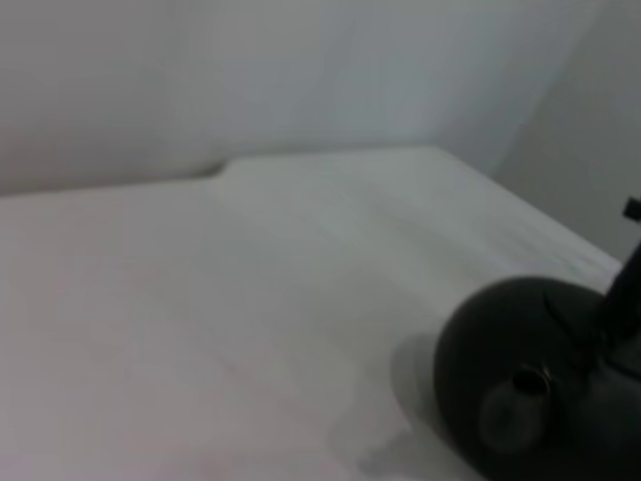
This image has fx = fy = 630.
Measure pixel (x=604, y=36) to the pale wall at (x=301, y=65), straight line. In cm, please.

59.5

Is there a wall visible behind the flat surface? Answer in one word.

Yes

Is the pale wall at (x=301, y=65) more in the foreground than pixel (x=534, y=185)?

Yes

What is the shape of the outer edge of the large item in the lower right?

Its visible outer edge is rounded, like part of a circle.

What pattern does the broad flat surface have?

Plain, with no clear pattern

